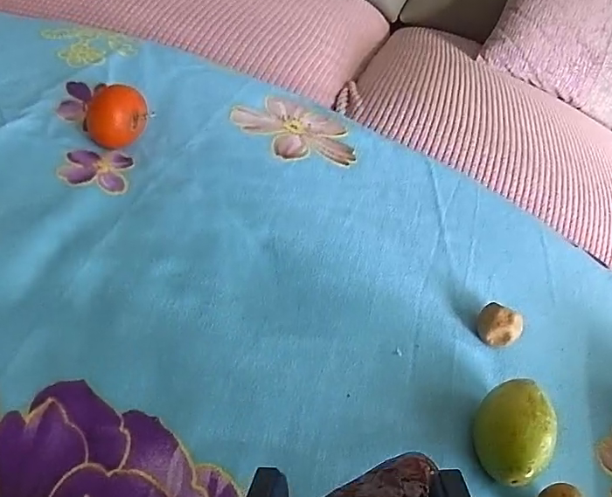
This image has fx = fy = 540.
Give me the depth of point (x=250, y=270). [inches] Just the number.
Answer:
9.9
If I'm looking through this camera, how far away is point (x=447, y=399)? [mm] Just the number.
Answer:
233
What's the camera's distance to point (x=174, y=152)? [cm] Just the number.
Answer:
29.9
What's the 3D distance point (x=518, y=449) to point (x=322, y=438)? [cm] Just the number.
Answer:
8.2
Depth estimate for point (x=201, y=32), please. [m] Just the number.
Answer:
0.470
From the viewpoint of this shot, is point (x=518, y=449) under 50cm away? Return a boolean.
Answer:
true
